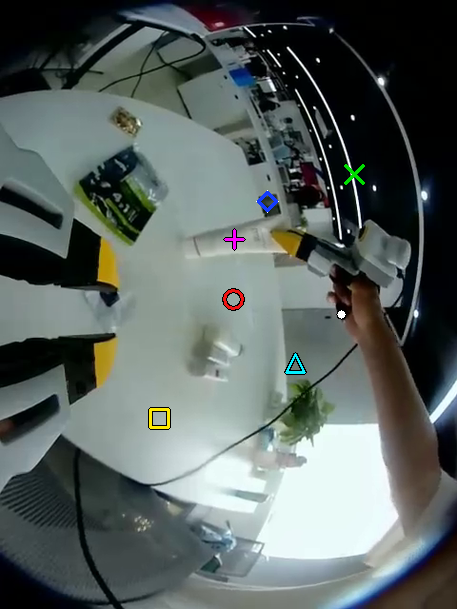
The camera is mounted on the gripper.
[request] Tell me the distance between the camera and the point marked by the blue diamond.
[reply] 106.2 inches
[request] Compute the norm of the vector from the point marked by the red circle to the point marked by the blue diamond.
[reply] 113.0 inches
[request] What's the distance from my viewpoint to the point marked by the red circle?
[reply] 21.7 inches
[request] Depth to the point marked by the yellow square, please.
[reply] 11.2 inches
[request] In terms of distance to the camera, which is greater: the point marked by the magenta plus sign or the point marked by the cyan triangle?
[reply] the point marked by the cyan triangle
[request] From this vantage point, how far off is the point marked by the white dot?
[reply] 10.4 inches
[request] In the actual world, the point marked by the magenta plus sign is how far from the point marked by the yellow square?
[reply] 12.1 inches
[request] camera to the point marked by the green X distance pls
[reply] 106.1 inches
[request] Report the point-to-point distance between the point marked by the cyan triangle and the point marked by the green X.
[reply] 165.2 inches
